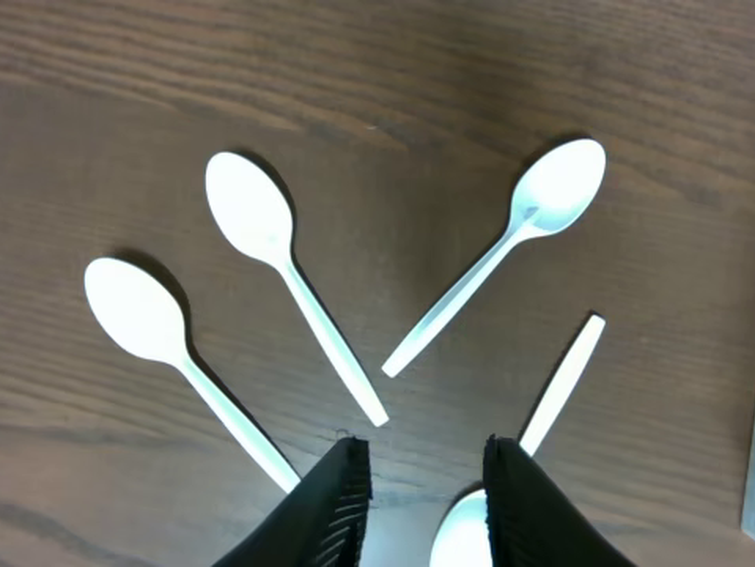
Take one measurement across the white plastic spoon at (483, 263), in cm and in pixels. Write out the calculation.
Actual size ≈ 16.4 cm
Edge pixels: (386, 361), (599, 147)
Size in the image = sqrt((599 - 386)^2 + (361 - 147)^2) = 302 px
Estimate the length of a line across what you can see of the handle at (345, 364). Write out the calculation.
Actual size ≈ 10.0 cm
Edge pixels: (285, 266), (382, 424)
Size in the image = sqrt((382 - 285)^2 + (424 - 266)^2) = 185 px
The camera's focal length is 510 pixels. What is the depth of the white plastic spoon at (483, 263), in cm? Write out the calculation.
Distance from the camera = focal length * actual size / size in the image = 510 * 16.4 / 302 = 27.7 cm
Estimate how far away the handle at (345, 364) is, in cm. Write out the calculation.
Distance from the camera = focal length * actual size / size in the image = 510 * 10.0 / 185 = 27.6 cm
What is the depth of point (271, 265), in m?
0.283
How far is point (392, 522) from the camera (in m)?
0.269
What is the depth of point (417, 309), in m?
0.282
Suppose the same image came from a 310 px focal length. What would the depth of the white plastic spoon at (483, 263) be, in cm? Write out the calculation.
Distance from the camera = focal length * actual size / size in the image = 310 * 16.4 / 302 = 16.8 cm
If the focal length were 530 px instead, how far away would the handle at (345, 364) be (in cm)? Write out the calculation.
Distance from the camera = focal length * actual size / size in the image = 530 * 10.0 / 185 = 28.6 cm
